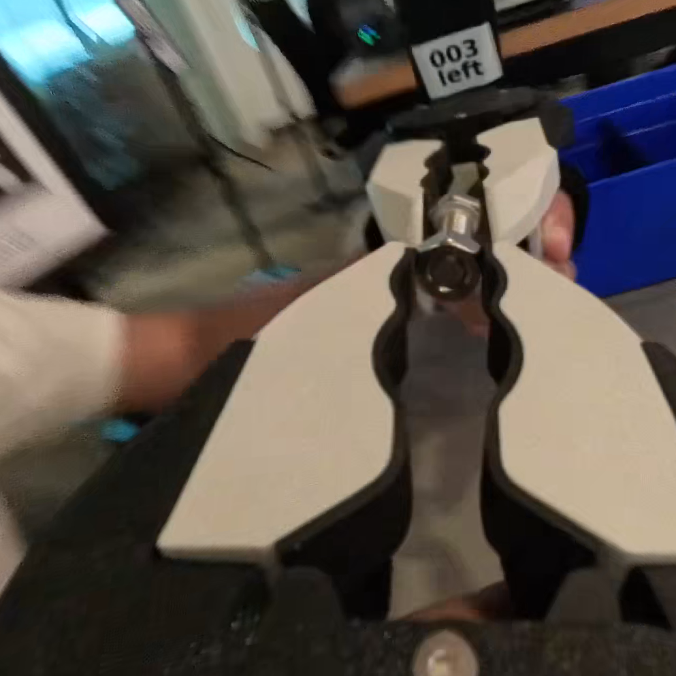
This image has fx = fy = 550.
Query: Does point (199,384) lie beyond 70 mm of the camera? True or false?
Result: true
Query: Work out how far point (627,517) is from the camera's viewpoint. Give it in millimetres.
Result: about 63 mm
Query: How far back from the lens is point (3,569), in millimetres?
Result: about 444 mm
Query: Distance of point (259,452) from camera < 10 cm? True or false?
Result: true
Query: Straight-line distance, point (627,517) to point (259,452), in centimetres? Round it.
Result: about 5 cm
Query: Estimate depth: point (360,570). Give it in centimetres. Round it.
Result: about 8 cm
